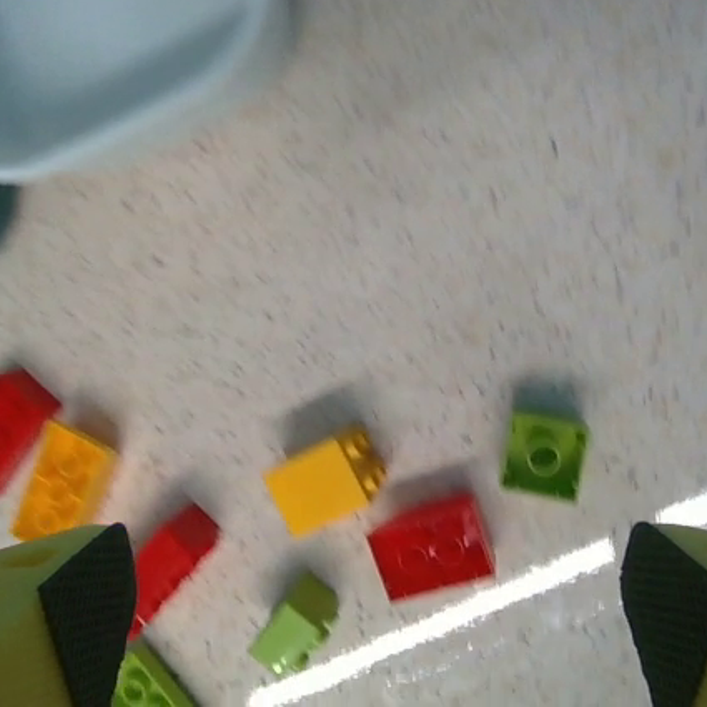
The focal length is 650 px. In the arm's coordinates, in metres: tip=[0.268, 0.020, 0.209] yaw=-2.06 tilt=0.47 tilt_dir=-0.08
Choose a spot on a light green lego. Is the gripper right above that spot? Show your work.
Light green lego: at (301, 622)
Spot straight below the gripper: (467, 379)
Gap right in the image ~ -0.069 m
Gap up in the image ~ -0.102 m
Image right, in the arm's axes = (cos(yaw), sin(yaw)) = (cos(-2.06), sin(-2.06)) = (-0.470, -0.883)
Image up, in the arm's axes = (-sin(yaw), cos(yaw)) = (0.883, -0.470)
Move = gap right * image right + gap up * image up = -0.069 * (-0.470, -0.883) + (-0.102) * (0.883, -0.470) = (-0.058, 0.109) m
Goal = tip + move = (0.268, 0.020) + (-0.058, 0.109) = (0.210, 0.129) m
Length of the move = sqrt((-0.058)**2 + 0.109**2) = 0.123 m
Lined up (within 0.02 m)? 0.123 >= 0.02, so no
